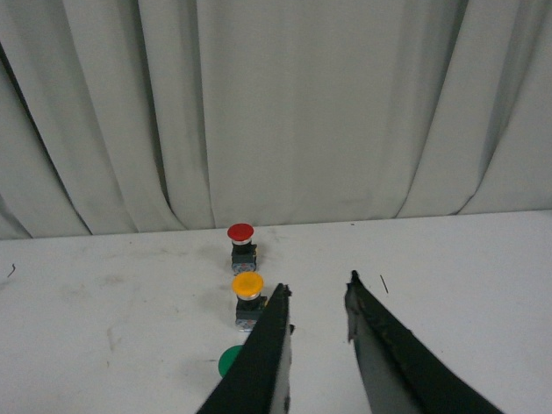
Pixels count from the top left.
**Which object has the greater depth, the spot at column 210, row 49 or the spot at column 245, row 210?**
the spot at column 245, row 210

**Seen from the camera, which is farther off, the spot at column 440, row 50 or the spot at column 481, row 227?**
the spot at column 481, row 227

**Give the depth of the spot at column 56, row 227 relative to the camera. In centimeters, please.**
62.3 centimeters

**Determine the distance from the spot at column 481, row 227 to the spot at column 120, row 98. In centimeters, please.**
61.9 centimeters

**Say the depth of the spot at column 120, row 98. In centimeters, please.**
47.9 centimeters

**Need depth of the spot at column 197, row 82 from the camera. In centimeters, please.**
48.4 centimeters

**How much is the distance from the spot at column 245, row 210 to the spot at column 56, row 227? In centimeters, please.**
34.3 centimeters

